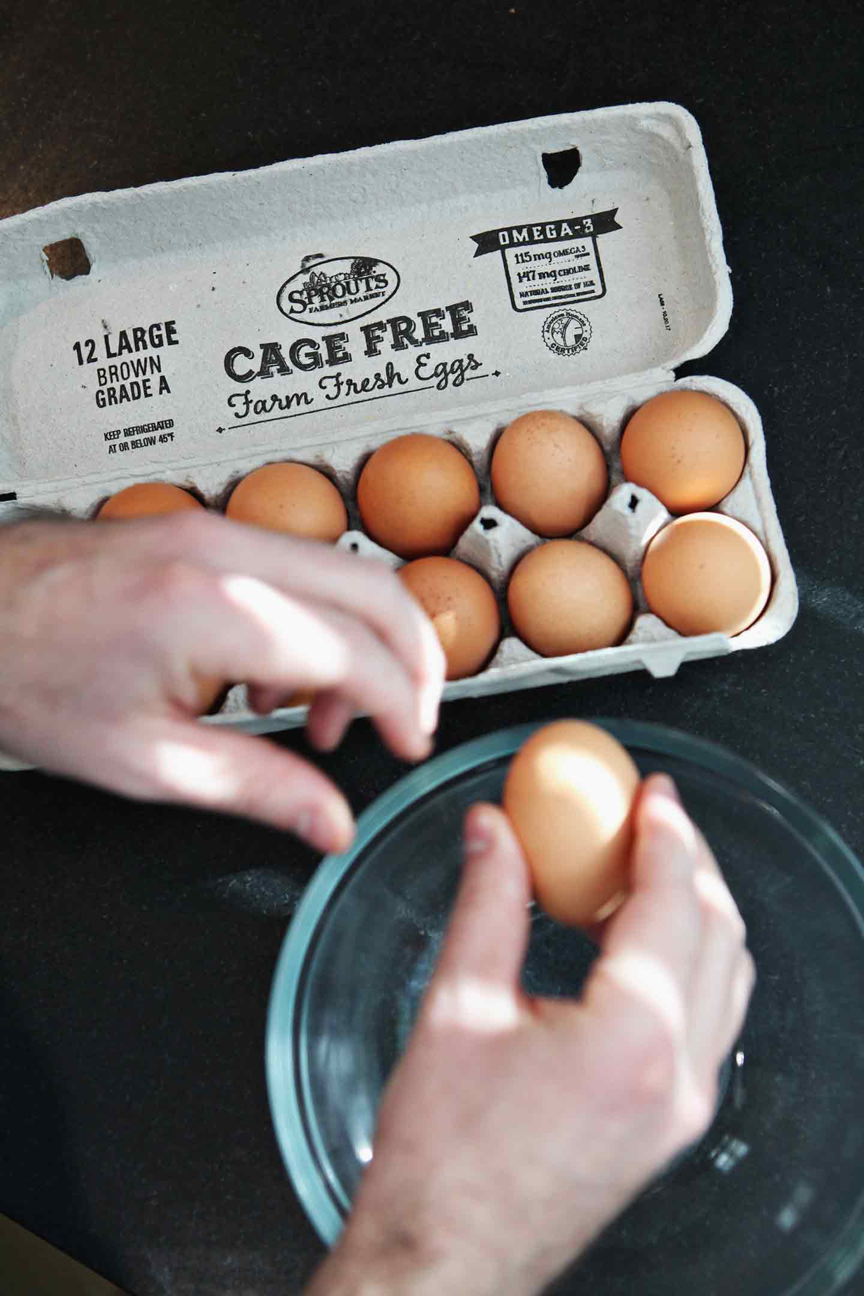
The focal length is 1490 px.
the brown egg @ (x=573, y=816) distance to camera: 41.2 centimetres.
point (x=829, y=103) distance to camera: 58.3 centimetres.
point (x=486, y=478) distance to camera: 53.5 centimetres.
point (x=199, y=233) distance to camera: 56.0 centimetres.
